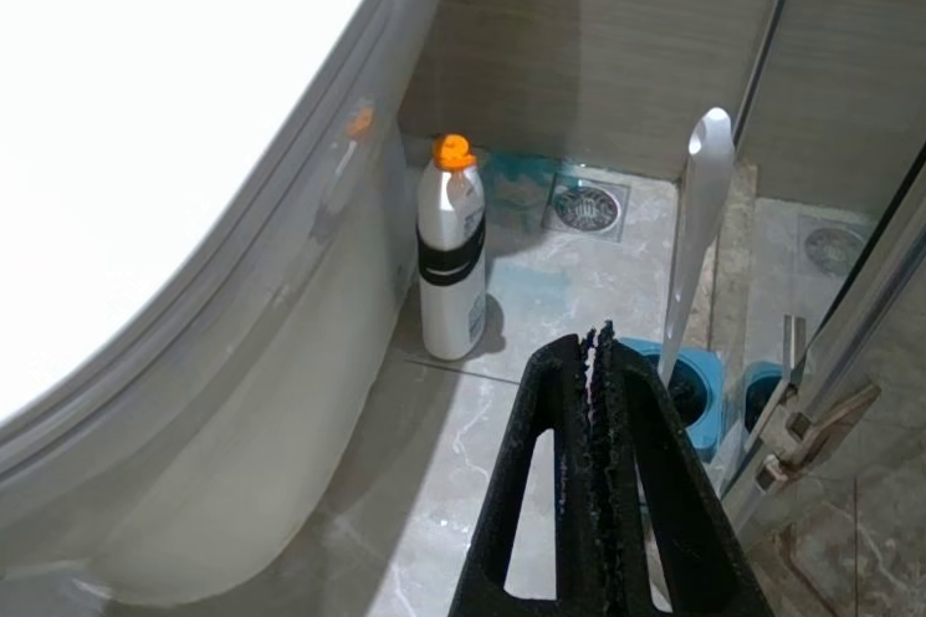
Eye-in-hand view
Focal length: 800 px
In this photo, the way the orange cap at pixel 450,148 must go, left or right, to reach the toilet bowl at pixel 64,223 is left.
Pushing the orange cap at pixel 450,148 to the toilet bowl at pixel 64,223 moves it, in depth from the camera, closer
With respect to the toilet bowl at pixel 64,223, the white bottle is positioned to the right in the frame.
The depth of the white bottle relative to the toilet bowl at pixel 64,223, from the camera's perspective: farther.
